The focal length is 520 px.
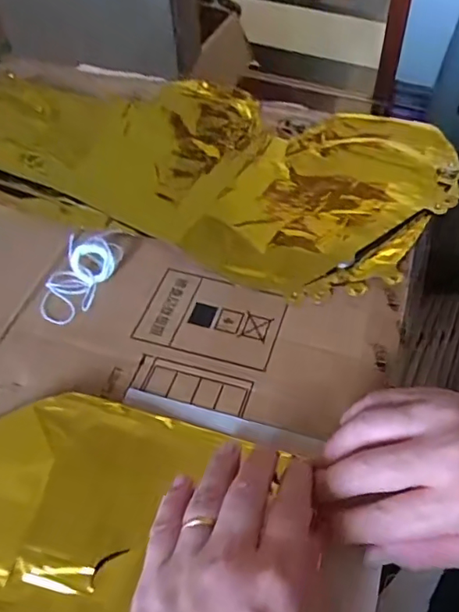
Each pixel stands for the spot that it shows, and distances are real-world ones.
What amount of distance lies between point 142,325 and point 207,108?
25.6 cm

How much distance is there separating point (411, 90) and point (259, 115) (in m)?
1.596

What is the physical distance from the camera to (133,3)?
1.351 metres

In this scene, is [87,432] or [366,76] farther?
[366,76]

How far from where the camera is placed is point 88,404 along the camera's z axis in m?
0.300

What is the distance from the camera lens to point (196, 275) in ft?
1.233

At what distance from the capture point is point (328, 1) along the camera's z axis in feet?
8.063

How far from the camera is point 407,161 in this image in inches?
17.91

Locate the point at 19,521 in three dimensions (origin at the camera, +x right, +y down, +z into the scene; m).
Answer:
(-0.101, 0.106, 0.257)

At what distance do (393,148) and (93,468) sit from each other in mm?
366

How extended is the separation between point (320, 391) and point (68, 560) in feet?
0.538

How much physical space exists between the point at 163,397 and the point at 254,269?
0.118 meters

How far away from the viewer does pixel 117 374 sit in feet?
1.069

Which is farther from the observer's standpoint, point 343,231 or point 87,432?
point 343,231

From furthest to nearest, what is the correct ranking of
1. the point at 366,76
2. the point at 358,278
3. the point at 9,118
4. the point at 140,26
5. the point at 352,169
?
1. the point at 366,76
2. the point at 140,26
3. the point at 9,118
4. the point at 352,169
5. the point at 358,278

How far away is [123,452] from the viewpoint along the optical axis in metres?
0.284

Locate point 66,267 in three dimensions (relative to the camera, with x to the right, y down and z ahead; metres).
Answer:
(-0.108, -0.024, 0.374)

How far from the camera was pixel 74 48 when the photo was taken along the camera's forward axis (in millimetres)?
1419

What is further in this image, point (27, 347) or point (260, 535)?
point (27, 347)

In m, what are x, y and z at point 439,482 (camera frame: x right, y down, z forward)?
(0.094, 0.079, 0.217)

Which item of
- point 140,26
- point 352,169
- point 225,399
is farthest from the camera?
point 140,26

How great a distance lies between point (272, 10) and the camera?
2555 mm
